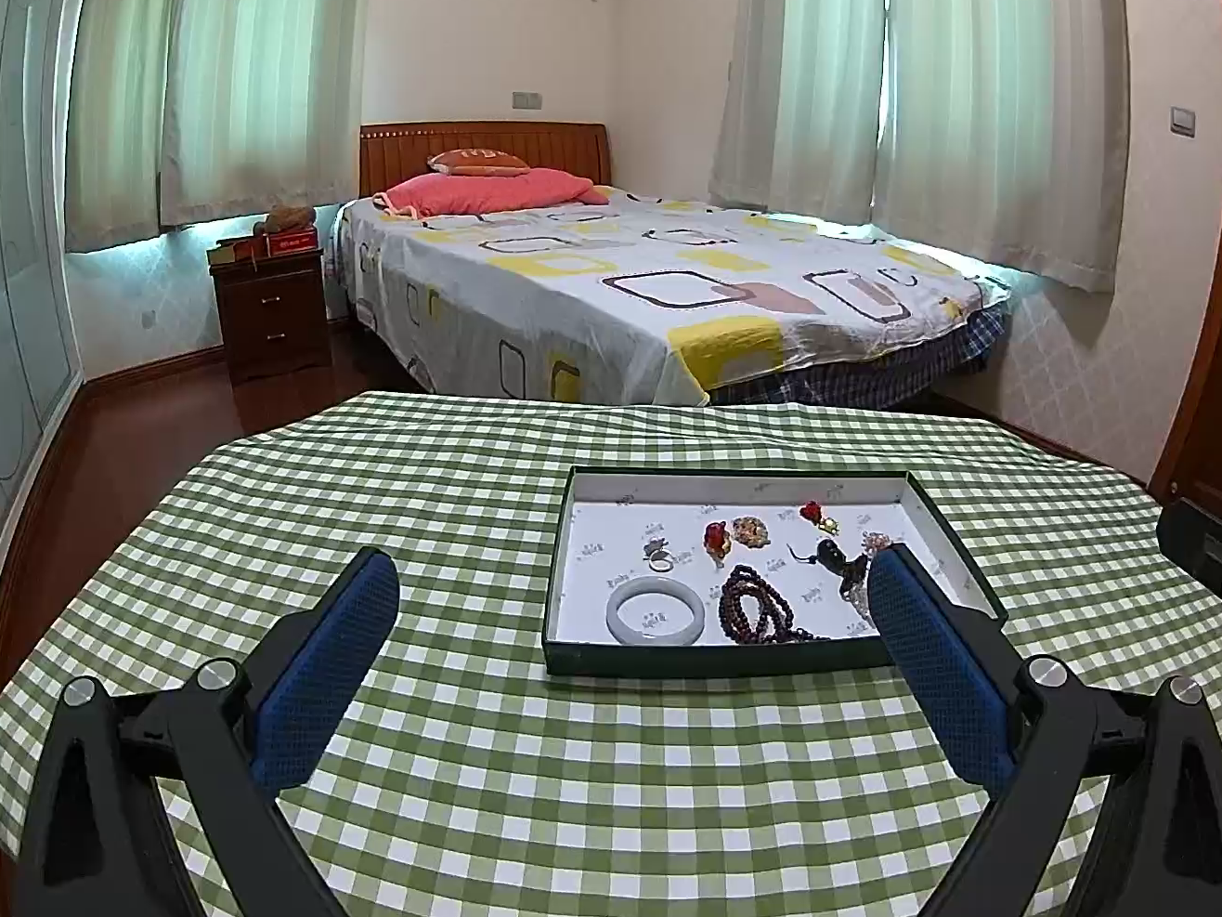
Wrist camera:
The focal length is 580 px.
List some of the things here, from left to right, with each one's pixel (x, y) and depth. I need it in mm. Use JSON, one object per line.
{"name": "brown wooden nightstand", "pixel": [272, 311], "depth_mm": 1845}
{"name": "red pillow", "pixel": [429, 194], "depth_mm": 2051}
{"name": "red pillow", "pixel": [469, 161], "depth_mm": 2187}
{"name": "white jewelry tray", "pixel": [616, 528], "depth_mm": 481}
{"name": "silver ring", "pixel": [627, 635], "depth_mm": 363}
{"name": "bed", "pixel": [632, 298], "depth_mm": 914}
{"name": "red pendant", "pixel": [717, 541], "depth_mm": 455}
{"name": "dark beaded bracelet", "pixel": [775, 625], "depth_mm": 375}
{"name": "black cord necklace", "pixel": [851, 573], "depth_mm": 421}

